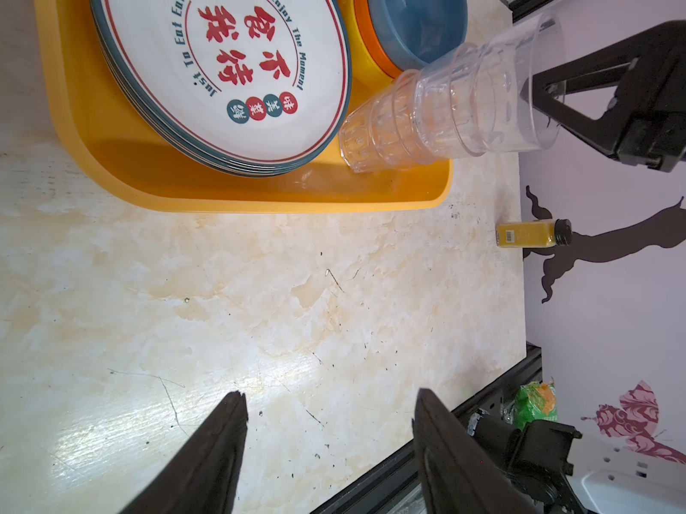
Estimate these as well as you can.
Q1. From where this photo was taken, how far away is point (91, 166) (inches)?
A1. 5.4 inches

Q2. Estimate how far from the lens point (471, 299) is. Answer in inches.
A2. 20.3 inches

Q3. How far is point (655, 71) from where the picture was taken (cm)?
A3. 17.3 centimetres

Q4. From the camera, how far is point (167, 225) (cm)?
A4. 22.2 centimetres

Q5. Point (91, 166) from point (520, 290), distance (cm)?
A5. 72.4 centimetres

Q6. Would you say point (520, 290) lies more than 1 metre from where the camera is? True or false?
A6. false

